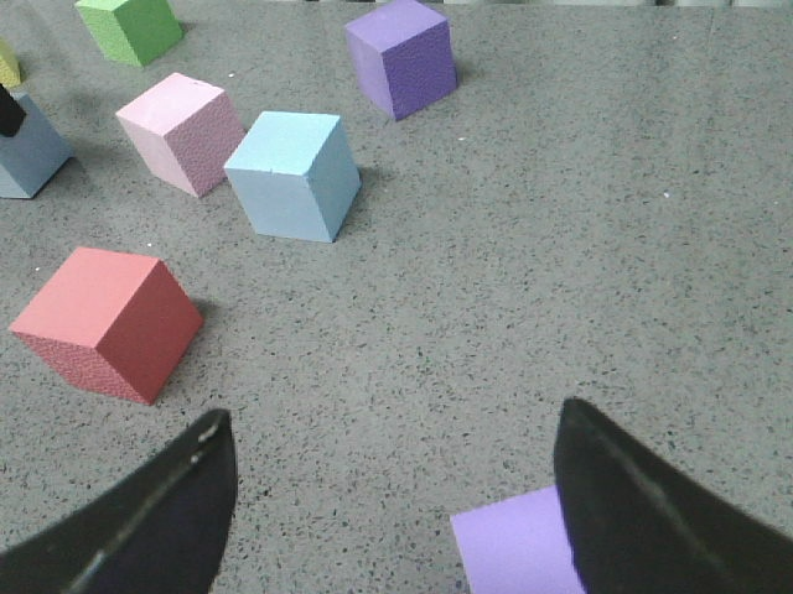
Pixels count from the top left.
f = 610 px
Gripper needs to face the light purple cube at x=400, y=42. What's the shift across and up/down?
1: left 0.0 cm, down 7.8 cm 2: left 0.0 cm, up 7.8 cm
2
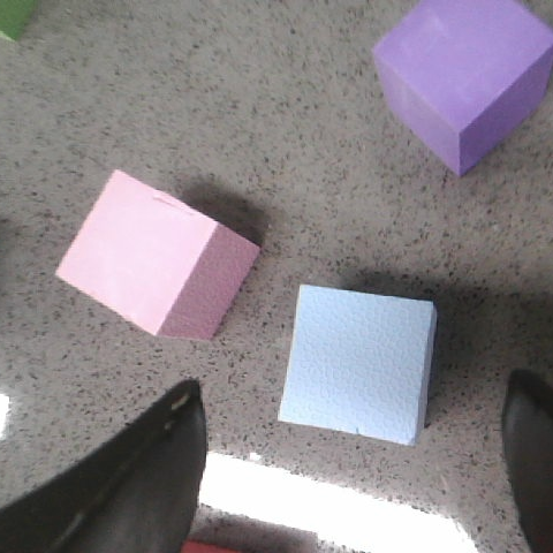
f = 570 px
Gripper needs to face the light purple cube. What's the shift across and up/down?
1: right 4.6 cm, down 6.4 cm 2: right 4.6 cm, up 6.4 cm 3: left 4.6 cm, down 6.4 cm 4: left 4.6 cm, up 6.4 cm
2
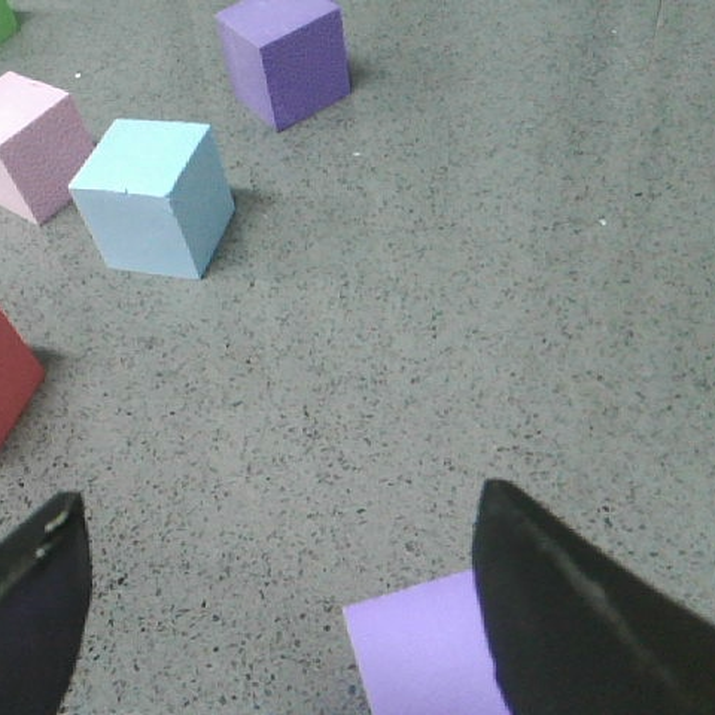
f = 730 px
Gripper needs to face the blue block at x=152, y=197. What's the shift across and up/down?
1: left 6.8 cm, up 0.9 cm 2: right 6.8 cm, up 0.9 cm
1
